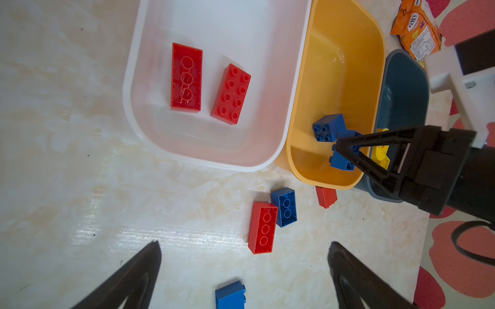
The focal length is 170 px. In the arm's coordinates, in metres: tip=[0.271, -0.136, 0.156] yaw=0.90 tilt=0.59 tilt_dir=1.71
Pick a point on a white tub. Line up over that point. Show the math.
White tub: at (214, 149)
Spot straight below the gripper: (194, 187)
Offset right in the image ≈ 0.023 m
Offset up in the image ≈ 0.046 m
Image right, in the arm's axes = (cos(yaw), sin(yaw)) = (cos(0.90), sin(0.90)) = (0.622, 0.783)
Image up, in the arm's axes = (-sin(yaw), cos(yaw)) = (-0.783, 0.622)
Move = offset right × image right + offset up × image up = 0.023 × (0.622, 0.783) + 0.046 × (-0.783, 0.622) = (-0.022, 0.047) m
Target = tip + move = (0.271, -0.136) + (-0.022, 0.047) = (0.249, -0.089) m
Distance to move = √((-0.022)² + 0.047²) = 0.052 m
Lined up before moving (within 0.02 m)? 0.052 ≥ 0.02, so no
